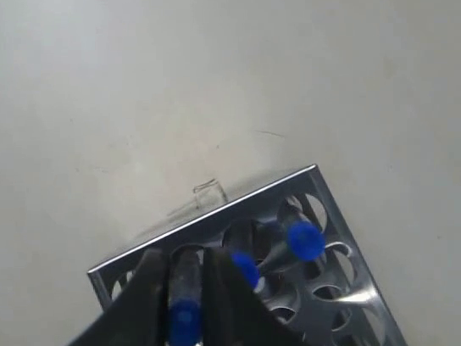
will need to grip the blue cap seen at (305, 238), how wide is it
Around 1.2 cm, I'd say.
